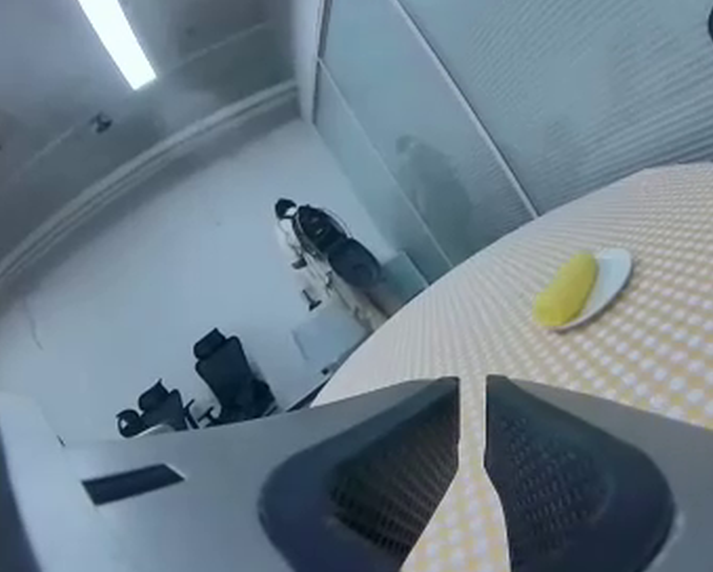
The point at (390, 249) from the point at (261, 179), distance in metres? Measured point to point, the point at (390, 249) and the point at (261, 179) are 1.47 metres apart.
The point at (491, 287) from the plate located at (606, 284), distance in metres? Measured point to point, the point at (491, 287) and the plate located at (606, 284) are 0.33 metres apart.
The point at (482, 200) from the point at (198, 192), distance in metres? Measured point to point, the point at (482, 200) and the point at (198, 192) are 2.89 metres apart.
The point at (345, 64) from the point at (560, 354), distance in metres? Measured point to point, the point at (345, 64) and the point at (560, 354) are 2.10 metres apart.
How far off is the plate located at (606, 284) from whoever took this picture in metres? In this image, the depth of the plate located at (606, 284) is roughly 0.32 metres.
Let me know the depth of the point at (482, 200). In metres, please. The z-distance from the camera to the point at (482, 200) is 1.37 metres.
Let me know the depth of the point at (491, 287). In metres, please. The point at (491, 287) has a depth from the camera of 0.65 metres.
